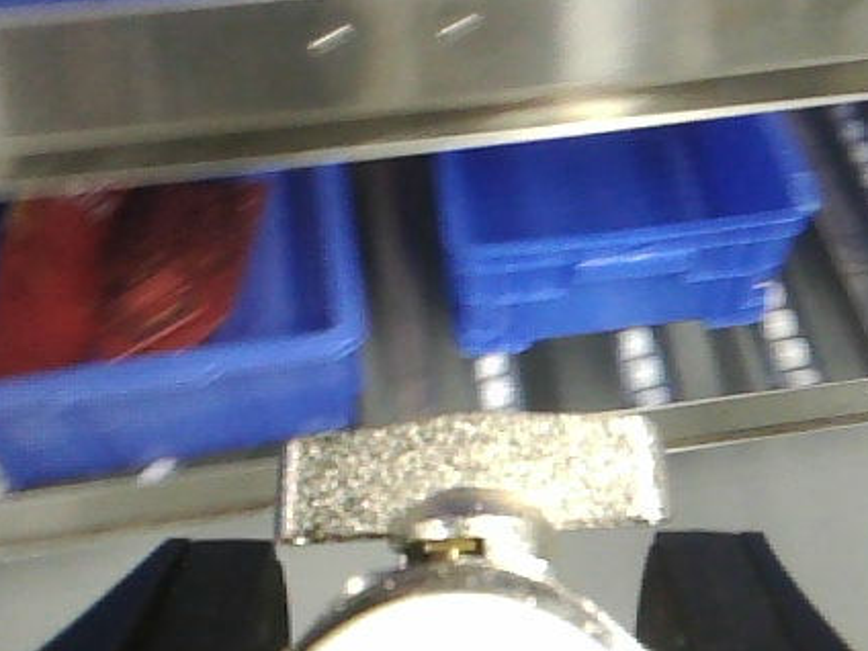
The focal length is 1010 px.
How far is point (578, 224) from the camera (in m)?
1.02
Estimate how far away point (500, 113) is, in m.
0.51
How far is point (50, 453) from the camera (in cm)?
91.8
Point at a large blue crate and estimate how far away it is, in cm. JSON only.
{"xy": [627, 209], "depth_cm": 102.7}
